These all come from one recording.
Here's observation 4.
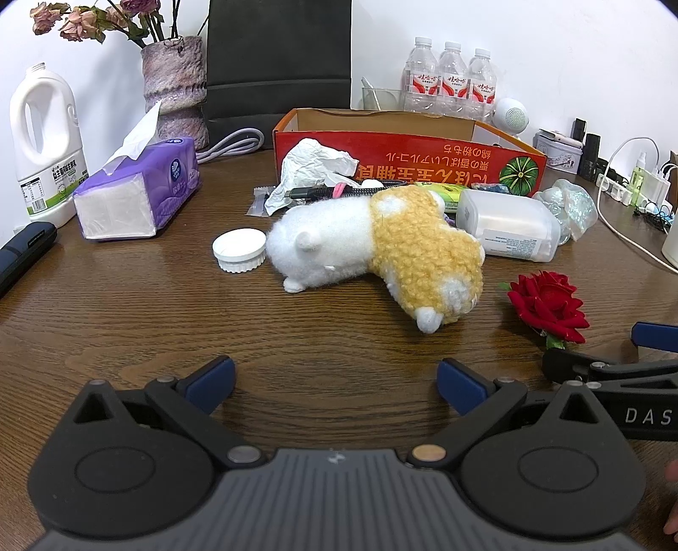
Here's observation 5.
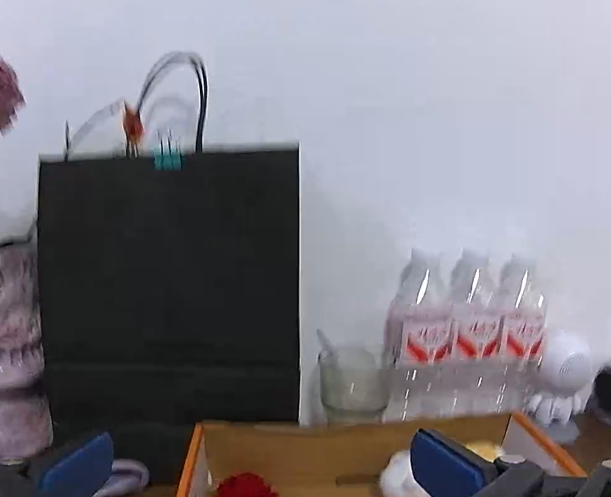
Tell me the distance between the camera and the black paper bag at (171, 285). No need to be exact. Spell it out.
Four hundred three millimetres.
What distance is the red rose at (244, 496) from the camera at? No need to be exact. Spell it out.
Three hundred sixty millimetres.
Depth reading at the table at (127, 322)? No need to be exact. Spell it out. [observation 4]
One hundred seventy-six millimetres.
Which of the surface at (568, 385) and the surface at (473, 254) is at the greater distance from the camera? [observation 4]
The surface at (473, 254).
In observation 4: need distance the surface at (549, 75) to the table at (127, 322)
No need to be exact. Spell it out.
Eight hundred forty-seven millimetres.
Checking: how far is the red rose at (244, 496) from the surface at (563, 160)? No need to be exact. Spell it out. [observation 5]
Five hundred twenty-four millimetres.
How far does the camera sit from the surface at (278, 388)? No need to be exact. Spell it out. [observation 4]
One hundred forty-seven millimetres.
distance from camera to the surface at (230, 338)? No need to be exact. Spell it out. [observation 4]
One hundred seventy-one millimetres.
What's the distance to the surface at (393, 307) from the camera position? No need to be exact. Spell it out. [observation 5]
Five hundred fourteen millimetres.
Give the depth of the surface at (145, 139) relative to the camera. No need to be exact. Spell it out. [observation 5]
Four hundred eighty-five millimetres.
